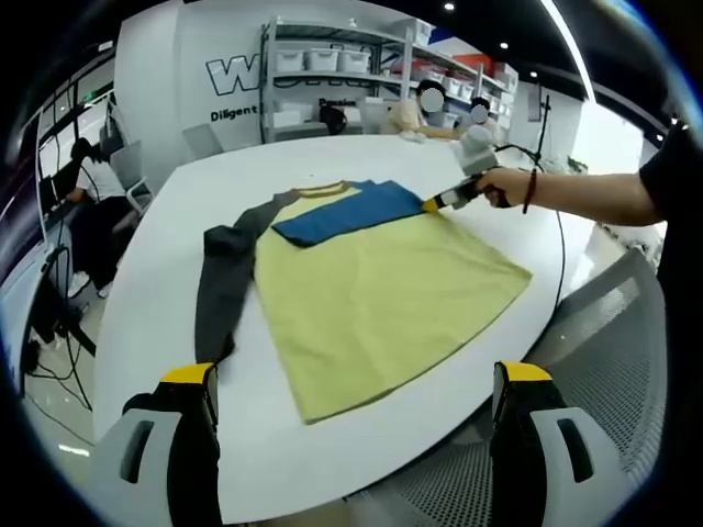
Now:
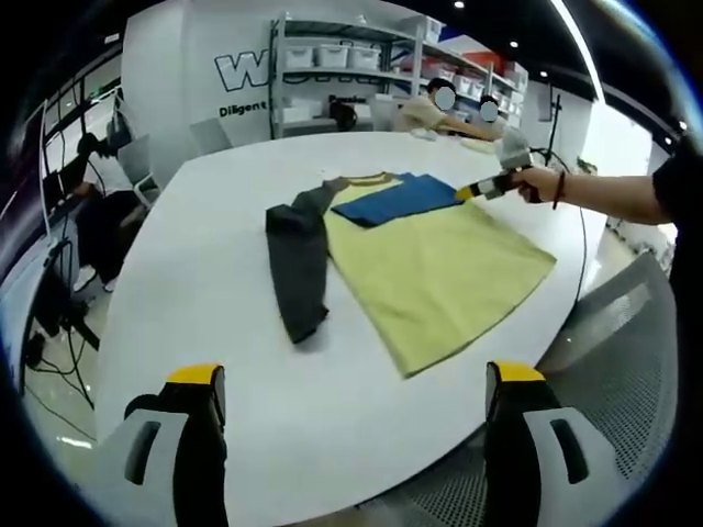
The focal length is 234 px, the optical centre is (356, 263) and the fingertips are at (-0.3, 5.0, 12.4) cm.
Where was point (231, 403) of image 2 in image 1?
[221, 405]
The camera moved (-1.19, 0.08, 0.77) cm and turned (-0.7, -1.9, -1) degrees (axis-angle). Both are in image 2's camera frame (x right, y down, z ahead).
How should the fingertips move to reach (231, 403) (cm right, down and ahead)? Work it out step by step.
Same point in image 1: (221, 405)
Lens distortion: too large to triangulate
Depth ≈ 15.2 cm
Right of the camera ≈ -10.8 cm
Down from the camera ≈ 12.0 cm
From the fingertips = (right, down, depth) - fingertips = (-10.8, 12.0, 15.2) - (-0.3, 5.0, 12.4) = (-10.5, 7.0, 2.8) cm
Between the fingers? no
